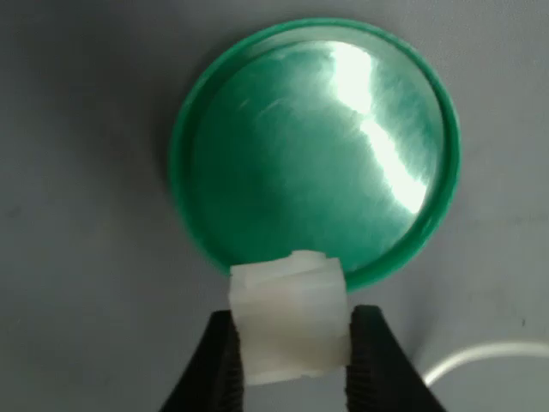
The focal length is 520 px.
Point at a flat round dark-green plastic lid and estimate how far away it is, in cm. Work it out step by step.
Pixel: (312, 150)
Opposite edges: (175, 123), (458, 174)
Apparent size = √((458 - 175)² + (174 - 123)²) = 288 px
Real size ≈ 8.2 cm
Distance = focal length × real size / apparent size = 520 × 8.2 / 288 = 14.8 cm
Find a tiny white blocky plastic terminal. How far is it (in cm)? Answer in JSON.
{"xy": [290, 319], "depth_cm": 11.9}
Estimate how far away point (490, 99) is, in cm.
14.6
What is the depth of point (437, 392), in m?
0.190
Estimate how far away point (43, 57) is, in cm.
13.7
